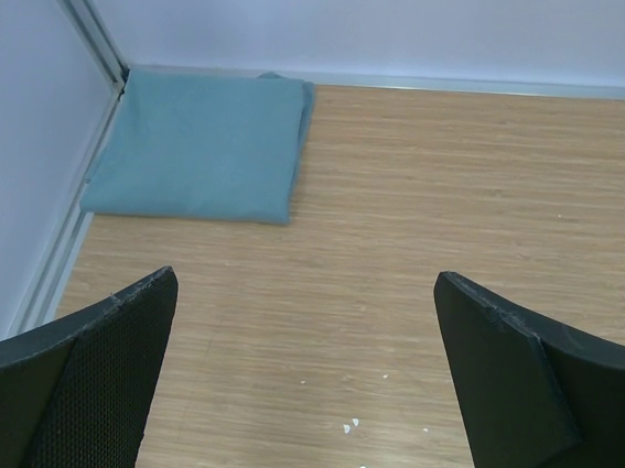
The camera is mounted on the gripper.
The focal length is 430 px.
How far away from the viewer does point 54,42 sit? In mm, please.
Answer: About 536 millimetres
How far away from the viewer does point 312,4 sit? In mm, please.
Answer: About 535 millimetres
How far away from the viewer does point 444,222 sit? In mm, please.
Answer: About 497 millimetres
How far away from the viewer does point 520,454 sit? In mm, please.
Answer: About 92 millimetres
How far away from the viewer does point 28,253 sit? In mm, please.
Answer: About 521 millimetres
How far away from the viewer does point 74,330 sit? In mm, please.
Answer: About 93 millimetres
Camera distance of point 86,42? In mm, please.
Answer: About 592 millimetres
Point 312,4 is how far from point 74,330? In mm, please.
Answer: About 541 millimetres
